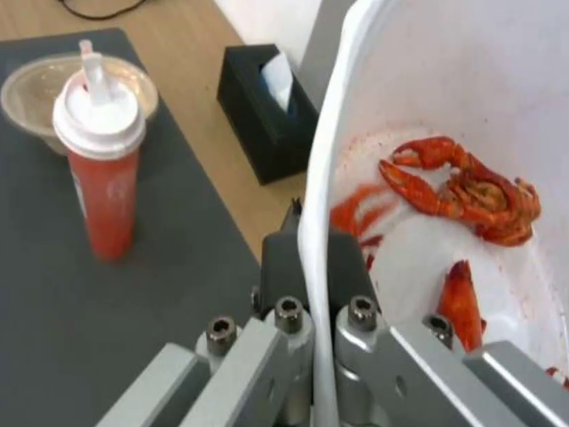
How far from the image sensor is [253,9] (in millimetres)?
825

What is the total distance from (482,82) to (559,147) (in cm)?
5.5

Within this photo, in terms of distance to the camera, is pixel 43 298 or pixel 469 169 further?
pixel 43 298

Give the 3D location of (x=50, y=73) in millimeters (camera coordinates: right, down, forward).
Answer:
(-373, -168, 523)

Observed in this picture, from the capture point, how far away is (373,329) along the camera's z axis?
93 mm

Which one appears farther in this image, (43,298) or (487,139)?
(43,298)

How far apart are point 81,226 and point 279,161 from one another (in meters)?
0.337

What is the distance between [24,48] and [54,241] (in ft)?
1.059

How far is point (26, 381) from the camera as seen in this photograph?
0.377 metres

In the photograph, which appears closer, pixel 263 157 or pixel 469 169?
pixel 469 169

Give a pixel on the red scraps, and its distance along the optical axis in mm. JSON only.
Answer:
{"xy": [478, 198], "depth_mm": 200}

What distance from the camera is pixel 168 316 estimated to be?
47.1 cm

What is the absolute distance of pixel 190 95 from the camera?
702 millimetres

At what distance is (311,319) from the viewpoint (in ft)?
0.319

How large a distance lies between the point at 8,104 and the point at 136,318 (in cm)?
28.9

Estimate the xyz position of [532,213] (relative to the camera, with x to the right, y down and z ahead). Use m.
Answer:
(0.149, 0.000, 0.204)

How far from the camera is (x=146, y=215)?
20.98 inches

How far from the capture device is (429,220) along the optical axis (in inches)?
7.83
